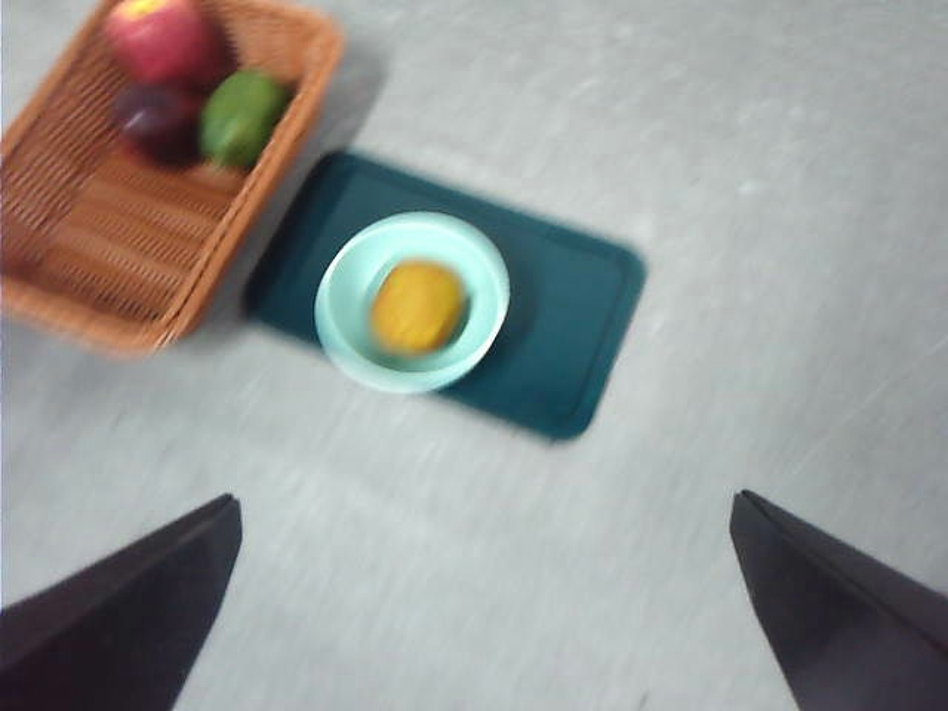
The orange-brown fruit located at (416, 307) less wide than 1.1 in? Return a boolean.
false
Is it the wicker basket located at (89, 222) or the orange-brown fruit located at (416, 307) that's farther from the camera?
the wicker basket
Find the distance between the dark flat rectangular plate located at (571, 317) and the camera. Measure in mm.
483 mm
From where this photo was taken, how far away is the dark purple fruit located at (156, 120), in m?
0.47 m
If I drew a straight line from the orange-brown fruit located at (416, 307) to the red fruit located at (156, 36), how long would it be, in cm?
28 cm
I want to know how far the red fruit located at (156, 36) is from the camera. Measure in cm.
48 cm
